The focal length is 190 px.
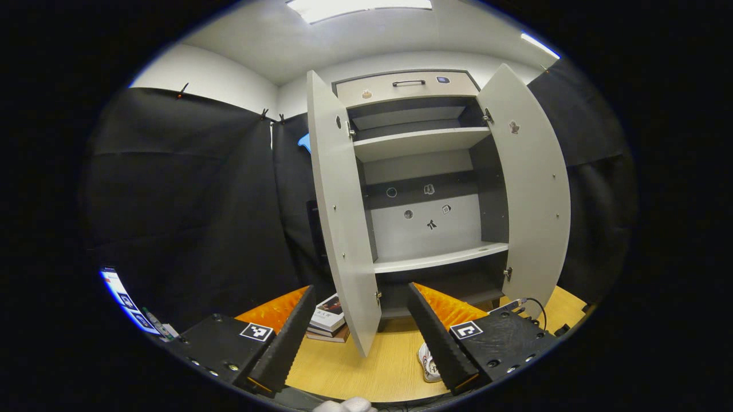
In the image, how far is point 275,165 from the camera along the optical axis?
40.46 inches

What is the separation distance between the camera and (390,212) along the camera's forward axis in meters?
0.803

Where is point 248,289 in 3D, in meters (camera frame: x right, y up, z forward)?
(-0.592, -0.463, 0.704)

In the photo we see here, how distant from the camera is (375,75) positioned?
1.609ft

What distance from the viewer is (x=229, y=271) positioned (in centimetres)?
63.2

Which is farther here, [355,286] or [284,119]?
[284,119]

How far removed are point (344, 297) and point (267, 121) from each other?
4.020 ft

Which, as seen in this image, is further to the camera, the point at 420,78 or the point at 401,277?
the point at 401,277

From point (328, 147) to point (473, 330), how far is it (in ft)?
1.168

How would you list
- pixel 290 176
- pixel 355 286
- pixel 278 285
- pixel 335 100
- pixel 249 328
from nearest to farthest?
pixel 249 328 < pixel 355 286 < pixel 335 100 < pixel 278 285 < pixel 290 176

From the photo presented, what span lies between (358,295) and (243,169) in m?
0.891

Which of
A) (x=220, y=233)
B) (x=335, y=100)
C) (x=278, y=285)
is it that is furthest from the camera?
(x=278, y=285)

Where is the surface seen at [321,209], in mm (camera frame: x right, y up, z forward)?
(-68, 0, 278)

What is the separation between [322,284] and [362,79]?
125.6 centimetres

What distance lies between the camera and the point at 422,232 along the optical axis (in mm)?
778

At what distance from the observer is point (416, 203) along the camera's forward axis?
0.777 m

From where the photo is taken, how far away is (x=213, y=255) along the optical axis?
574 millimetres

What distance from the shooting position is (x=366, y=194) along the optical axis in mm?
770

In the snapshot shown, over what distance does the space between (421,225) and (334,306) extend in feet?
1.919

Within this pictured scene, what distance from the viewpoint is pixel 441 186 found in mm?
747

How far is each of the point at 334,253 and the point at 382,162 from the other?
2.026 feet

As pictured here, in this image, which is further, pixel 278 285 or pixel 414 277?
pixel 278 285

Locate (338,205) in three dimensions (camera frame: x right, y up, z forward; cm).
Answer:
(-5.0, 0.8, 33.0)
